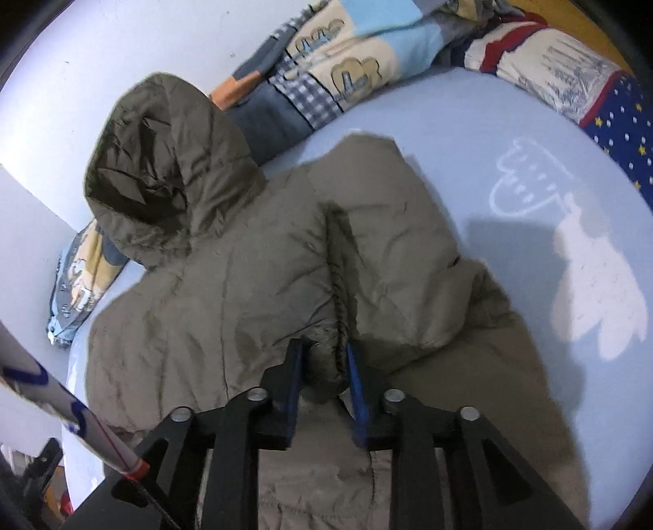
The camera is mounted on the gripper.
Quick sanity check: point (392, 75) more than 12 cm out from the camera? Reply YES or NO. YES
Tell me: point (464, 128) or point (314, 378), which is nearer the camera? point (314, 378)
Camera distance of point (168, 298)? about 18.6 cm
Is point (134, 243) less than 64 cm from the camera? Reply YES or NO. YES
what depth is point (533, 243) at about 13.9 cm
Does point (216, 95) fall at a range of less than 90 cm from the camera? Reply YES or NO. YES
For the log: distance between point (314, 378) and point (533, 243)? about 18.1 cm
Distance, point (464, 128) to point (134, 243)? about 47.4 cm
